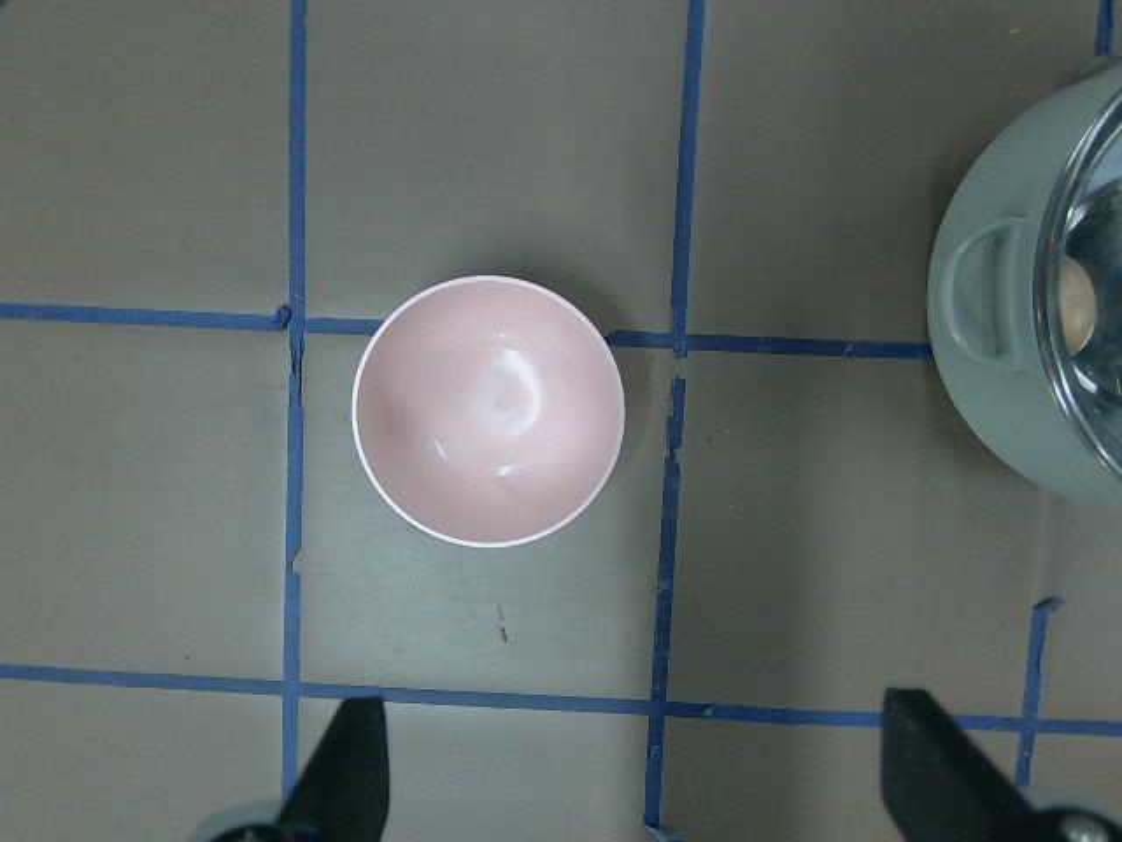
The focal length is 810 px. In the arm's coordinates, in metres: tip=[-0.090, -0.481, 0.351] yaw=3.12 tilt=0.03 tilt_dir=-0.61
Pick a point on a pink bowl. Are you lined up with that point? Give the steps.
Pink bowl: at (488, 395)
Spot straight below the gripper: (602, 481)
Error right in the picture ~ -0.069 m
Error up in the picture ~ 0.045 m
Picture right, in the arm's axes = (cos(yaw), sin(yaw)) = (cos(3.12), sin(3.12)) = (-1.000, 0.022)
Picture up, in the arm's axes = (-sin(yaw), cos(yaw)) = (-0.022, -1.000)
Move = error right * picture right + error up * picture up = -0.069 * (-1.000, 0.022) + 0.045 * (-0.022, -1.000) = (0.068, -0.047) m
Goal = tip + move = (-0.090, -0.481) + (0.068, -0.047) = (-0.022, -0.528) m
Distance to move = sqrt(0.068**2 + (-0.047)**2) = 0.083 m
Lined up (within 0.02 m)? 0.083 >= 0.02, so no
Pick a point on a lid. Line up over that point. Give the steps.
Lid: at (1077, 281)
Spot straight below the gripper: (602, 481)
Error right in the picture ~ 0.252 m
Error up in the picture ~ 0.105 m
Picture right, in the arm's axes = (cos(yaw), sin(yaw)) = (cos(3.12), sin(3.12)) = (-1.000, 0.022)
Picture up, in the arm's axes = (-sin(yaw), cos(yaw)) = (-0.022, -1.000)
Move = error right * picture right + error up * picture up = 0.252 * (-1.000, 0.022) + 0.105 * (-0.022, -1.000) = (-0.254, -0.099) m
Goal = tip + move = (-0.090, -0.481) + (-0.254, -0.099) = (-0.344, -0.580) m
Distance to move = sqrt((-0.254)**2 + (-0.099)**2) = 0.273 m
Lined up already (within 0.02 m)? 0.273 >= 0.02, so no
